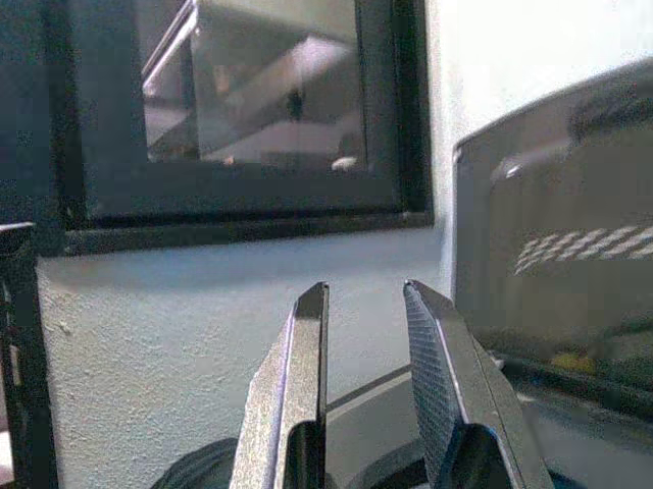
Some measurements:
Which of these is closer to the viewer: the spot at pixel 518,339 or the spot at pixel 402,150? Answer: spot at pixel 518,339
Which of these is closer to the viewer: the spot at pixel 501,213 or the spot at pixel 614,248? Answer: spot at pixel 614,248
Which of these is closer to the viewer: the spot at pixel 407,55 or the spot at pixel 103,451? Answer: spot at pixel 103,451
How far does the camera sit from the spot at pixel 483,444? I need it in metres. Number only. Answer: 0.066
